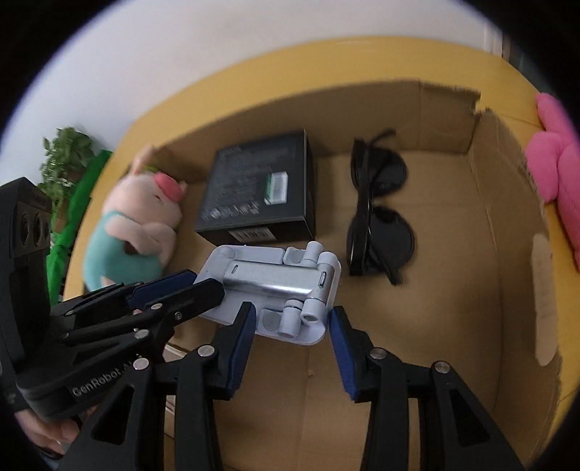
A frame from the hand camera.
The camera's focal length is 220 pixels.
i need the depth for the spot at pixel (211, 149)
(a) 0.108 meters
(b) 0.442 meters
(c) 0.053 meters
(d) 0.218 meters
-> d
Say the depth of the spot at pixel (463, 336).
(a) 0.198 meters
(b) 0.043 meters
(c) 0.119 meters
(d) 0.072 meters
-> c
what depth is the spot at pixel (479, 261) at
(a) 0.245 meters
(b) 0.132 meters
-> b
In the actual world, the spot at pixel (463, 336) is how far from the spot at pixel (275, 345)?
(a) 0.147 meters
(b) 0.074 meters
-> a
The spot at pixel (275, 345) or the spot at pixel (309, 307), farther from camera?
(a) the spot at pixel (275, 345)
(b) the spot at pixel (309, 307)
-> a
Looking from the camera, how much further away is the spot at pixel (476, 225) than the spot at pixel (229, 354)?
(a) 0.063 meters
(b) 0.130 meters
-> a
